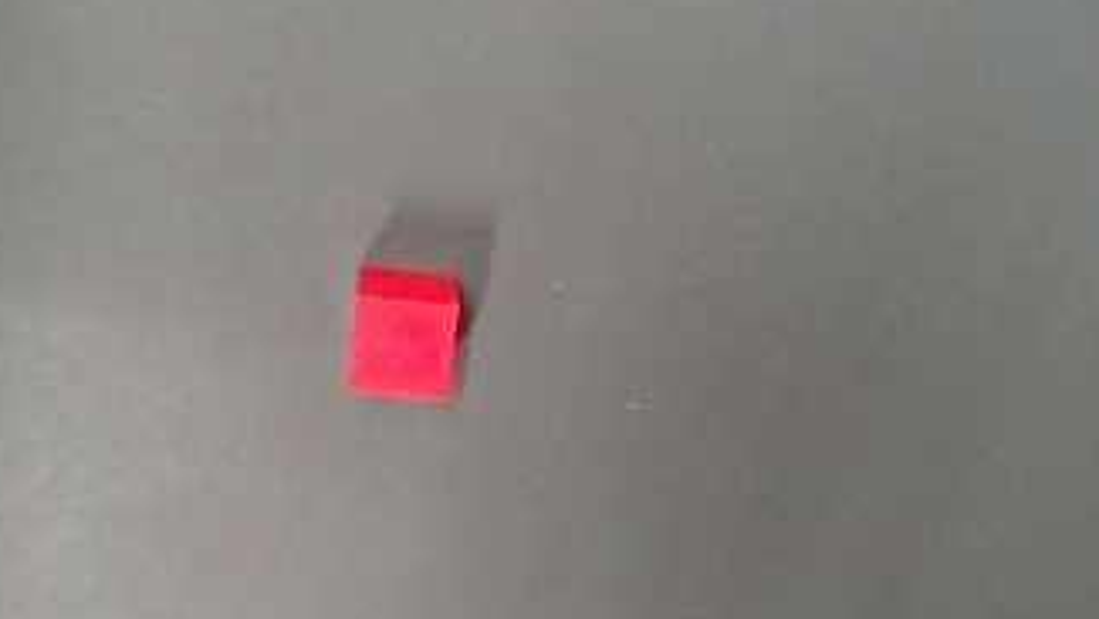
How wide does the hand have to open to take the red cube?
36 millimeters.

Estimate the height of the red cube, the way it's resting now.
29 millimeters.

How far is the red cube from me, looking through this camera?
459 millimeters.

